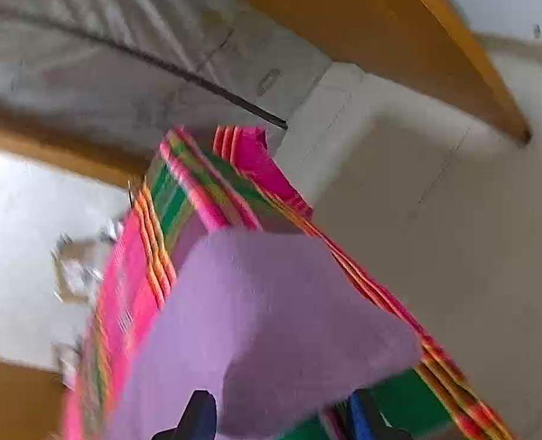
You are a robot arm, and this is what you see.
[request] What's the camera's distance to the point at x=228, y=298?
[reply] It's 0.15 metres away.
[request] need distance the point at x=153, y=25 to the point at x=353, y=81
[reply] It's about 0.81 metres.
[request] Which one is less deep in the scene, the point at x=250, y=288 or the point at x=353, y=81?
[reply] I'd say the point at x=250, y=288.
[request] Find the depth of the point at x=186, y=100.
[reply] Roughly 1.44 metres from the viewpoint.
[request] From this vantage point, how far off is the point at x=132, y=125?
[reply] Somewhere near 1.40 metres.
[request] Is the point at x=153, y=25 in excess of 0.6 metres from the lens? Yes or no?
[reply] Yes
[request] the depth at the point at x=237, y=10?
[reply] The depth is 1.33 metres.
